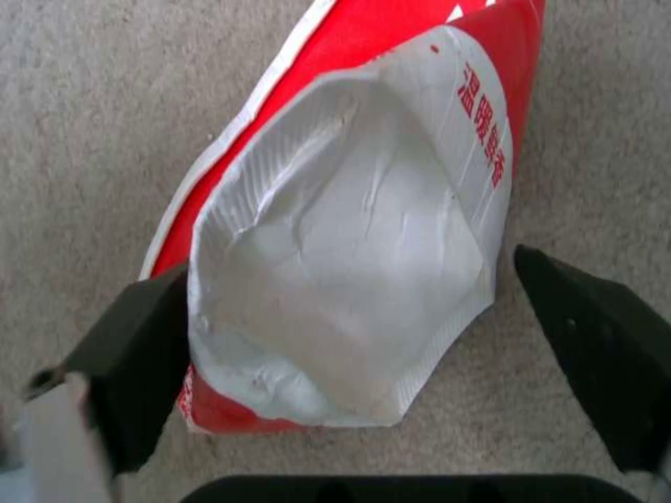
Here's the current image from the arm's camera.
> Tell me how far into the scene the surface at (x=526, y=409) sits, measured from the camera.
About 13.8cm.
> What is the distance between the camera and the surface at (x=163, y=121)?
About 17.0cm.
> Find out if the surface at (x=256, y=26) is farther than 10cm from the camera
Yes.
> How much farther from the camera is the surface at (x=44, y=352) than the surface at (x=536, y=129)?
About 4.9cm.
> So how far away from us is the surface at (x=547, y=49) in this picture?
About 13.4cm.
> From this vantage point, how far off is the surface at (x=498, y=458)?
About 14.0cm.
